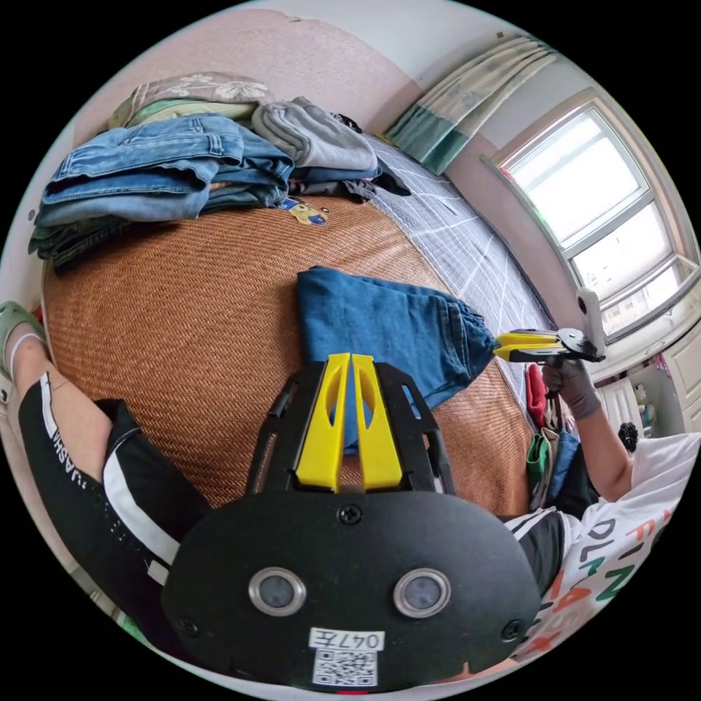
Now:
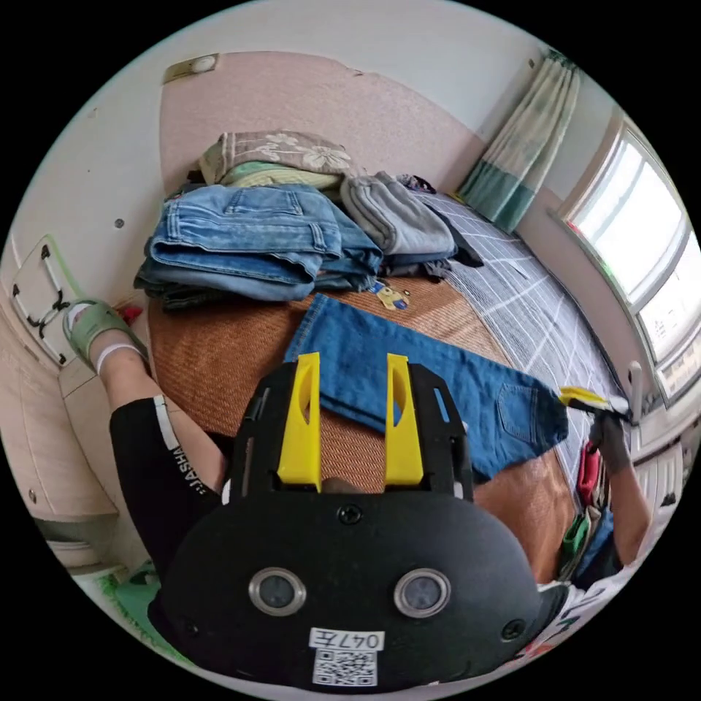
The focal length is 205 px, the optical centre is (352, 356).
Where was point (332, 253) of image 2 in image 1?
[231, 157]
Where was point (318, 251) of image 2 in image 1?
[214, 155]
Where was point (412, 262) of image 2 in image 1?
[330, 179]
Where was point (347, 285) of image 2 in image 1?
[251, 198]
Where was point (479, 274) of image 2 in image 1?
[406, 202]
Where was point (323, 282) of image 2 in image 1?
[223, 197]
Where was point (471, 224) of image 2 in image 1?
[398, 161]
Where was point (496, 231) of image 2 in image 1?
[424, 171]
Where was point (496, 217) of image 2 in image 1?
[425, 158]
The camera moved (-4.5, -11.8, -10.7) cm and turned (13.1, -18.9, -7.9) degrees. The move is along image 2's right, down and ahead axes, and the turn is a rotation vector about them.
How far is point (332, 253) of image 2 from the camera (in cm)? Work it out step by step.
Match in image 1: (231, 157)
Lens distortion: too large to triangulate
Depth by eye: about 60.9 cm
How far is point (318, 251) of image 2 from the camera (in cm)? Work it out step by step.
Match in image 1: (214, 155)
Lens distortion: too large to triangulate
Depth by eye: about 57.6 cm
